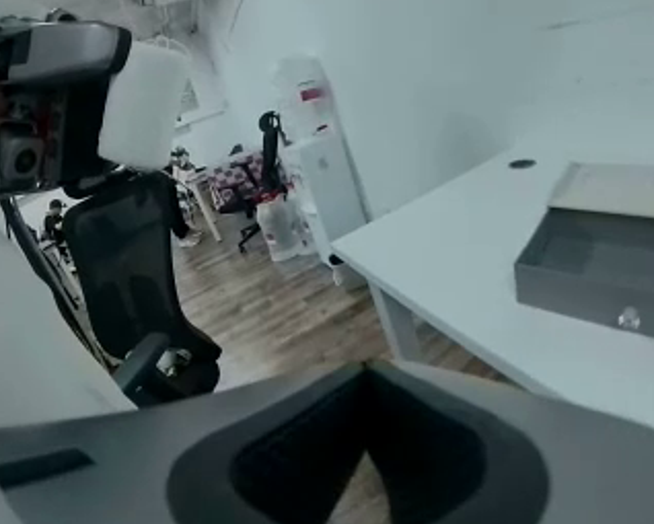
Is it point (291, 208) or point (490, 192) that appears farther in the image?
point (291, 208)

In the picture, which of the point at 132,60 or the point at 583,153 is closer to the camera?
the point at 132,60

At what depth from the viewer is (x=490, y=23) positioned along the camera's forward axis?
1.806 ft

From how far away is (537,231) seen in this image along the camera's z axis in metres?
0.295

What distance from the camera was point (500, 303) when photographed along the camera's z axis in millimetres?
309

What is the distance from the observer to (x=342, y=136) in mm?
1564

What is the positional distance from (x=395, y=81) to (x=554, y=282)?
39.43 inches

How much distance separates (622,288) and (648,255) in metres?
0.139

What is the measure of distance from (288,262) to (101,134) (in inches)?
85.73

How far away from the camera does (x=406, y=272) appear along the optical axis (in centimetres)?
42.7

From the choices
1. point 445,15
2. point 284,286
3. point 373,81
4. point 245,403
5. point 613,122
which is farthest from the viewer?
point 284,286

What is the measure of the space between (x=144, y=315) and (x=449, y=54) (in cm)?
118.1

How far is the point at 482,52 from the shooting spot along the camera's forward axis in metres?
0.621

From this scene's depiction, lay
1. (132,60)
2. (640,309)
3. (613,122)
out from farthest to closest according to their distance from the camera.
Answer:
(613,122)
(640,309)
(132,60)

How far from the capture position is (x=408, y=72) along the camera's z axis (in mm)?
903

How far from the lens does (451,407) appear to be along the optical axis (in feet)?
0.252

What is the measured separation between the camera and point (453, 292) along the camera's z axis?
0.355 m

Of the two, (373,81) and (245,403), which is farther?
(373,81)

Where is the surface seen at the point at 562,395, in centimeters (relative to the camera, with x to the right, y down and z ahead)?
(18.0, 11.3, 20.1)

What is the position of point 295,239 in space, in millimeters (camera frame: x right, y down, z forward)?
(-241, -167, 2341)

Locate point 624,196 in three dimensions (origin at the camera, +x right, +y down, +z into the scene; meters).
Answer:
(0.342, -0.064, 0.260)

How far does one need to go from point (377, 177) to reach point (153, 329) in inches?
44.61

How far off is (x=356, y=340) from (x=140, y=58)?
139.3 cm
